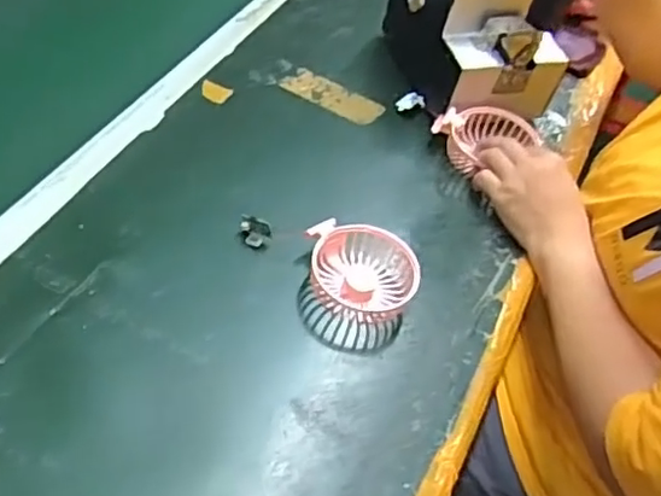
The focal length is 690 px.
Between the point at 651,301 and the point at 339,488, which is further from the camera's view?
the point at 651,301

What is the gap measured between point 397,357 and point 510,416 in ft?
0.571

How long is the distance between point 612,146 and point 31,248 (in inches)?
21.21

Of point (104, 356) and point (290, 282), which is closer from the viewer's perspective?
point (104, 356)

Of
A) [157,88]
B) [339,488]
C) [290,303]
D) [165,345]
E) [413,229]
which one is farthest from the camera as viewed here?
[157,88]

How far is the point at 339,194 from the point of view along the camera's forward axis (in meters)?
0.668

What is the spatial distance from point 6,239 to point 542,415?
0.509 meters

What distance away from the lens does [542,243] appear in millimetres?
638

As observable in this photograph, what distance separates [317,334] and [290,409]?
76 millimetres

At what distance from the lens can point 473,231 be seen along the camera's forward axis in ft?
2.193

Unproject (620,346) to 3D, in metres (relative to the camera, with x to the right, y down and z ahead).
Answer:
(0.225, 0.078, 0.567)

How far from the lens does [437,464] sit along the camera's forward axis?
507 mm

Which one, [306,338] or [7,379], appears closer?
[7,379]

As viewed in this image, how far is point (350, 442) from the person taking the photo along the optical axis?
0.502 meters

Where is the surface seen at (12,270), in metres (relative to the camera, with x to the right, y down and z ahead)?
(-0.263, 0.019, 0.550)

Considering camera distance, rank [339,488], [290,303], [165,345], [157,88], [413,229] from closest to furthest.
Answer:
[339,488] < [165,345] < [290,303] < [413,229] < [157,88]

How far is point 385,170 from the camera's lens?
2.287ft

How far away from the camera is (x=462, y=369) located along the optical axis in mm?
563

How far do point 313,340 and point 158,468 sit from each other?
0.525 feet

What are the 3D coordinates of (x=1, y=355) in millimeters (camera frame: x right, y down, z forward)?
(-251, 82, 504)

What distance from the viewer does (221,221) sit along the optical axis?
2.035 feet

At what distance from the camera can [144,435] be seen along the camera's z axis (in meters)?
0.486

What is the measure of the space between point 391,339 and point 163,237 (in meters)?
0.214
